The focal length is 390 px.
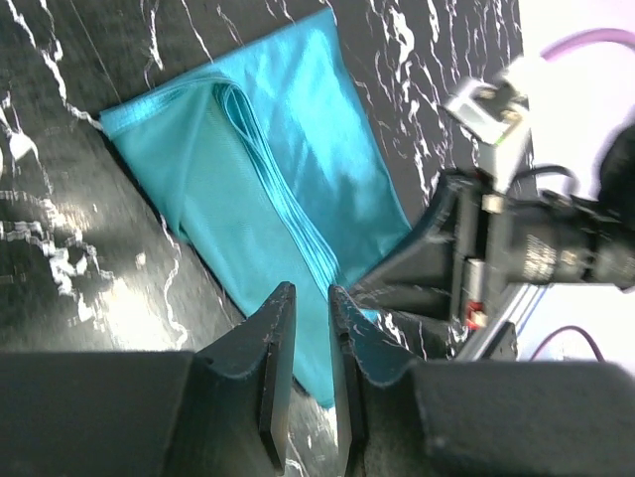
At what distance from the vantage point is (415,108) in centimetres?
35.8

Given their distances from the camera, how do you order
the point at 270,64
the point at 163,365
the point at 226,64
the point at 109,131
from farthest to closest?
1. the point at 270,64
2. the point at 226,64
3. the point at 109,131
4. the point at 163,365

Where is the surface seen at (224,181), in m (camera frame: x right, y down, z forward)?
(-0.056, -0.036, 0.228)

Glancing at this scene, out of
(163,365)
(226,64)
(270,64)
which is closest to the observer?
(163,365)

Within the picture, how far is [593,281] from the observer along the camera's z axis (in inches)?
9.70

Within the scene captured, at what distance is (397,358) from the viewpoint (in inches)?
3.00

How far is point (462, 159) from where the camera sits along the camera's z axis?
1.403ft

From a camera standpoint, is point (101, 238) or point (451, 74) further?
point (451, 74)

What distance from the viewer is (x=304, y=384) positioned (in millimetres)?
287

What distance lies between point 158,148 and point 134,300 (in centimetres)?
8.2

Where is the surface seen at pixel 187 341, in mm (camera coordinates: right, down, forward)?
(-79, 59, 230)

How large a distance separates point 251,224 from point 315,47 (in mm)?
133

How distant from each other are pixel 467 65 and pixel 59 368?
469 mm

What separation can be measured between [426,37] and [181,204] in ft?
0.939

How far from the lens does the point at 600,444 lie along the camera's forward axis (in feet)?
0.097

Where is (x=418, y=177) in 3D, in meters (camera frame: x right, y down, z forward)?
(0.096, -0.062, 0.373)

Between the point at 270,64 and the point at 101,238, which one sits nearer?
the point at 101,238

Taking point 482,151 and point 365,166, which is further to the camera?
point 365,166

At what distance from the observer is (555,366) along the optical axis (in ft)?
0.112

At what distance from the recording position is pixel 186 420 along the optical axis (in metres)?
0.033

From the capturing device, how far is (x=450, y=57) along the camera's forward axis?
391 mm

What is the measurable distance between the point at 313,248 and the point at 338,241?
30mm

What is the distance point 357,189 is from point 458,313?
0.123 meters
